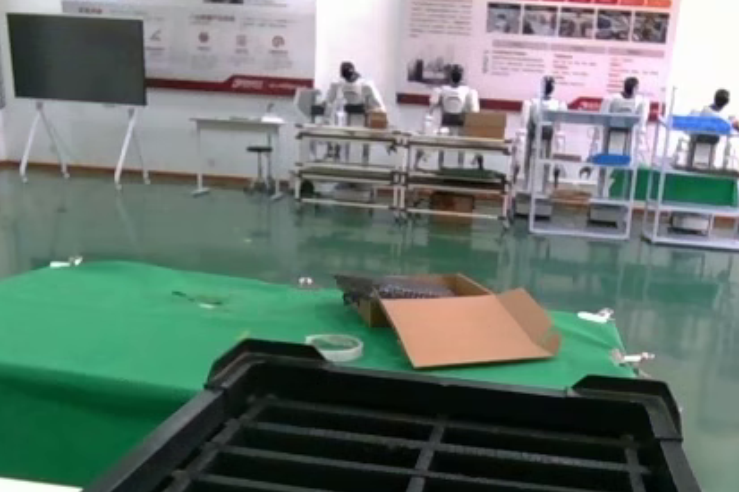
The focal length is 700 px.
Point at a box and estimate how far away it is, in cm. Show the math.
Pixel: (475, 328)
Endpoints: (398, 335), (552, 322)
Span in pixels = √((552 − 398)² + (335 − 322)²) = 155 px
Physical span ≈ 25.4 cm
Depth = focal length × physical span / span in pixels = 700 × 25.4 / 155 = 114.7 cm
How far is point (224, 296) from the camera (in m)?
1.378
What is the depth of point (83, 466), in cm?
97.7
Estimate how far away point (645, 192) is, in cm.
620.1
